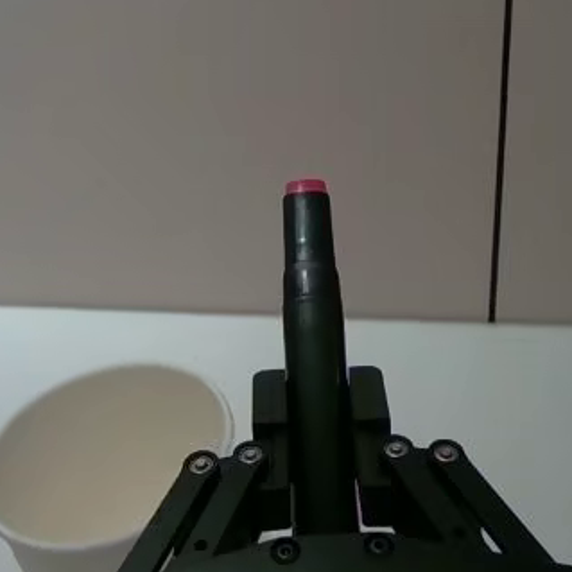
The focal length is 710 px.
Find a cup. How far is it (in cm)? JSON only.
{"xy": [79, 468], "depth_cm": 28.7}
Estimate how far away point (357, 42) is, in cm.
41.1
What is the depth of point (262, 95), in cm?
43.5
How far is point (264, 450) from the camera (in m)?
0.148
